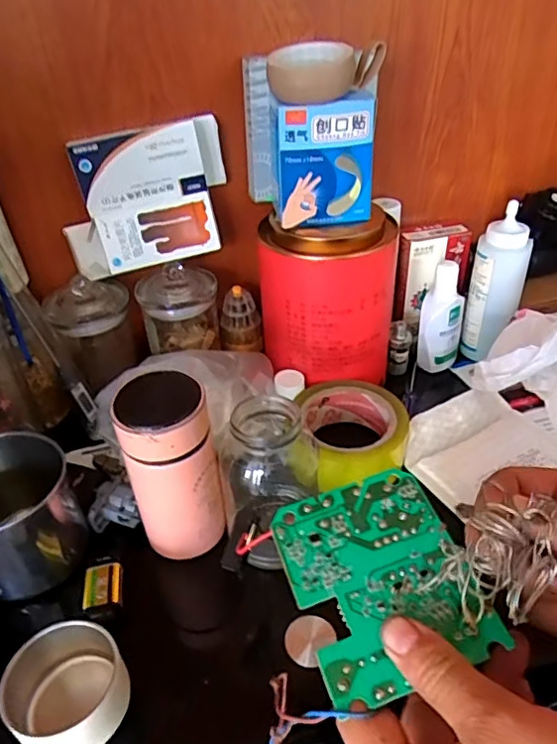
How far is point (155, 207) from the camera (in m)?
0.476
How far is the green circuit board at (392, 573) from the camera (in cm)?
26.7
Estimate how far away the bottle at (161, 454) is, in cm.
40.1
